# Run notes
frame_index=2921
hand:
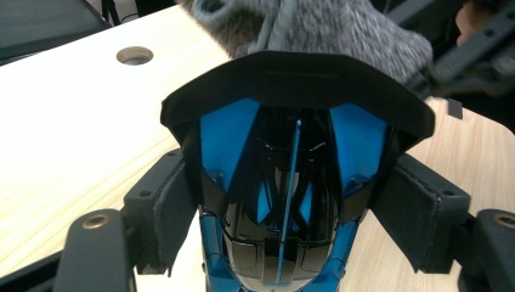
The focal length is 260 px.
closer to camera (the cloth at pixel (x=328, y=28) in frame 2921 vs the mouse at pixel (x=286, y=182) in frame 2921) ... mouse
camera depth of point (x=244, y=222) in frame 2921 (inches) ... 3.3
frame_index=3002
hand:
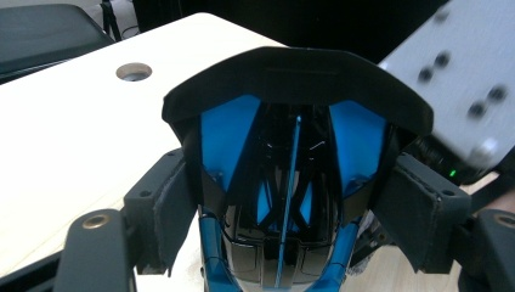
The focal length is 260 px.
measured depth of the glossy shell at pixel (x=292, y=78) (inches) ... 2.5
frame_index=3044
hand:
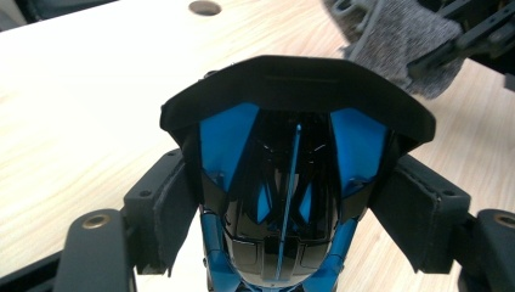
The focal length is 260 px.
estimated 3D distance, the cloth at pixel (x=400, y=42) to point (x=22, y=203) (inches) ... 13.3
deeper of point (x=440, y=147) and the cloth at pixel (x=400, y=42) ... point (x=440, y=147)
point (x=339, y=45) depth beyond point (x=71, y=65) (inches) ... 4.4
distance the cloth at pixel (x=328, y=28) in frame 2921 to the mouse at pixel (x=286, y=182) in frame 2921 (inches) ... 2.7
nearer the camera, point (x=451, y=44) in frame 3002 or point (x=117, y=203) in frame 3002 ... point (x=451, y=44) in frame 3002
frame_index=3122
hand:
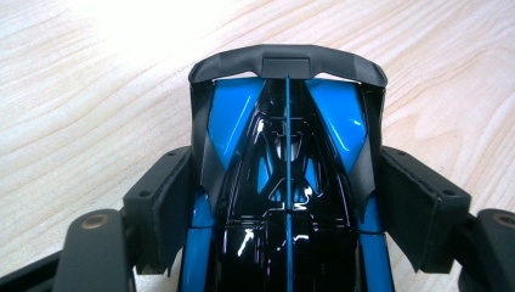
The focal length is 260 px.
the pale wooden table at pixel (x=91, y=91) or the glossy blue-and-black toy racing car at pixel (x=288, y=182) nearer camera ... glossy blue-and-black toy racing car
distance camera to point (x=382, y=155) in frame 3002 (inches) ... 3.0
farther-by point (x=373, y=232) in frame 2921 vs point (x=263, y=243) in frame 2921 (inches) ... 6.5
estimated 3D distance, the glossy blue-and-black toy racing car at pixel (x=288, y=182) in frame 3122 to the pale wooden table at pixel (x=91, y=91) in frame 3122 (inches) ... 4.4
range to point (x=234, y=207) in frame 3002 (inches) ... 3.3
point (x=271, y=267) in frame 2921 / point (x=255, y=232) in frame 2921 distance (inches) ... 0.6
